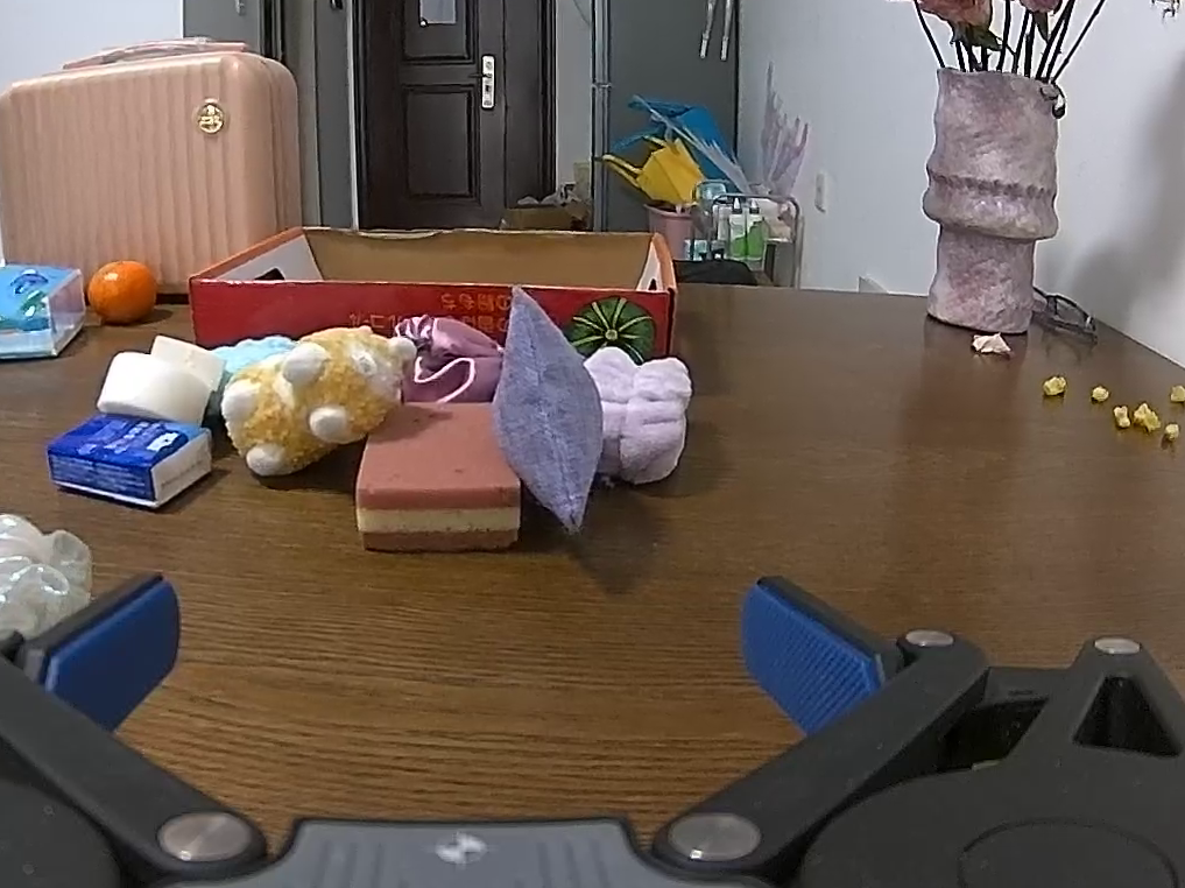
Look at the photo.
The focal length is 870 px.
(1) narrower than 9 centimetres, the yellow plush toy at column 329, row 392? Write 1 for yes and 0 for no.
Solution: 1
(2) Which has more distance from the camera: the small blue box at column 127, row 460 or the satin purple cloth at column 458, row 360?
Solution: satin purple cloth
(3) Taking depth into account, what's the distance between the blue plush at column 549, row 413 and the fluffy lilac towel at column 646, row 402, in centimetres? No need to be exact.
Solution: 11
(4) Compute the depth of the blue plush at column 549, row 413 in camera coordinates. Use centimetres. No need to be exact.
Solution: 34
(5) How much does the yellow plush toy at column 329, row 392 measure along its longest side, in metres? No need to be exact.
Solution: 0.11
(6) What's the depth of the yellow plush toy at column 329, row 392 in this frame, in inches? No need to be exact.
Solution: 16
